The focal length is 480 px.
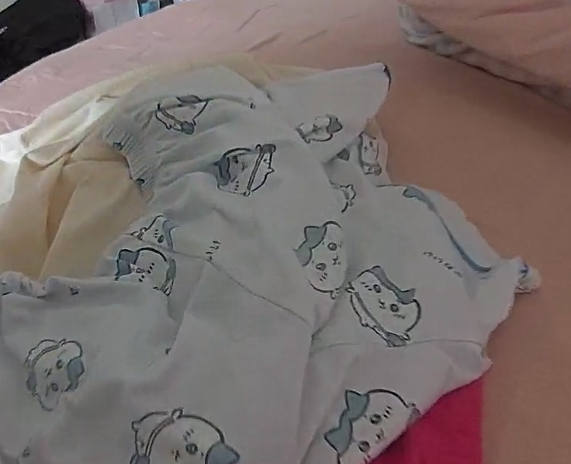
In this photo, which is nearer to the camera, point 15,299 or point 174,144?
point 15,299

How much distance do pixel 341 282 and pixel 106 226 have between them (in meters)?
0.139

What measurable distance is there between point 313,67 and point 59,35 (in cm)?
138.5

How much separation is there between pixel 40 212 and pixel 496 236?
279 mm

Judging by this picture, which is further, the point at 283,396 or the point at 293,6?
the point at 293,6

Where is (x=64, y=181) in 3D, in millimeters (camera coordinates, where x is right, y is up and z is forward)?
(-136, 39, 278)

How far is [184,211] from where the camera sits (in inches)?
8.68

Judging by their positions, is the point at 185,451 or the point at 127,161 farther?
the point at 127,161

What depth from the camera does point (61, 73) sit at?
557mm

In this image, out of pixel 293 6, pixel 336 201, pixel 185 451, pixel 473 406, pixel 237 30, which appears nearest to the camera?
pixel 185 451

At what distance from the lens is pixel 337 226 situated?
221 millimetres

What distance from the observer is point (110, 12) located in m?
1.661

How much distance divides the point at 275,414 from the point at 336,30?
58.4 cm

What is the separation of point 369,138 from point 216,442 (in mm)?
249

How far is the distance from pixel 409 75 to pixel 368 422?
1.387 feet

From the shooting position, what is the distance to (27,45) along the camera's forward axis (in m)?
1.383

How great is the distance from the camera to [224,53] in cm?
54.9

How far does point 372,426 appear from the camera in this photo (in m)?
0.163

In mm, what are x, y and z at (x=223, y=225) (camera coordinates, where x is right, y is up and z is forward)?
(-26, 3, 204)

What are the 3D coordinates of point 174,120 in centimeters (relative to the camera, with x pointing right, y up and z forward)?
(-6.6, 7.0, 28.1)

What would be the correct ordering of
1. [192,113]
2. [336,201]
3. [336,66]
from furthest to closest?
[336,66] > [192,113] > [336,201]

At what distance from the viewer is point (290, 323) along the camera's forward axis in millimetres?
174

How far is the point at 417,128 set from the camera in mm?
396
